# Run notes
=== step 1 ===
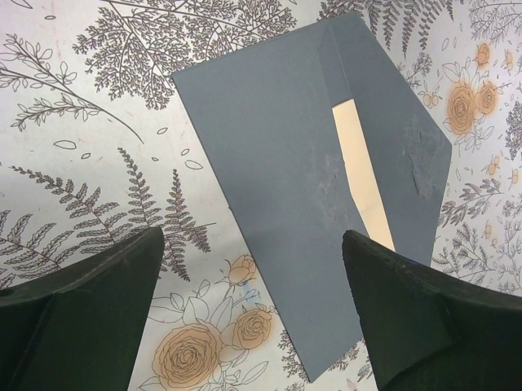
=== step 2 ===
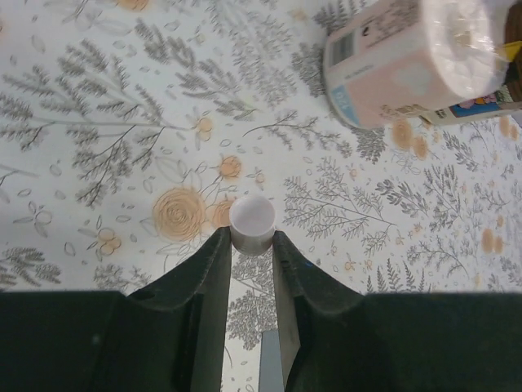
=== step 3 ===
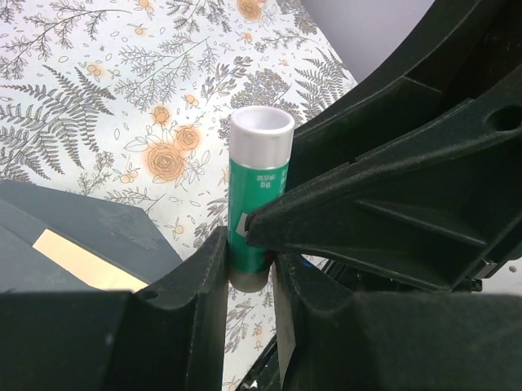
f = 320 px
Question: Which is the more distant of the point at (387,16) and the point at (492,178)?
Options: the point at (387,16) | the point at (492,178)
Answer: the point at (387,16)

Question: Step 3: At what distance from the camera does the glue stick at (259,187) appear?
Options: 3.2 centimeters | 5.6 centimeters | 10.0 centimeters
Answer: 10.0 centimeters

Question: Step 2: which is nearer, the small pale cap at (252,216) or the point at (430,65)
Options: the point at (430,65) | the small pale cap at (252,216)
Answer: the small pale cap at (252,216)

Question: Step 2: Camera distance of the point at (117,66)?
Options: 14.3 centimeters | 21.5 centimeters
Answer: 21.5 centimeters

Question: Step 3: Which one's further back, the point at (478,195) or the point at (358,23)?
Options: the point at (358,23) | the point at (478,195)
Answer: the point at (358,23)

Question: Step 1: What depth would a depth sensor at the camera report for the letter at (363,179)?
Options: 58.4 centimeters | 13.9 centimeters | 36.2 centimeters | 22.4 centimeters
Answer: 22.4 centimeters

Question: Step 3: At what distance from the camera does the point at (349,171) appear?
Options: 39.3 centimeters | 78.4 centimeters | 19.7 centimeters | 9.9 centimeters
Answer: 9.9 centimeters

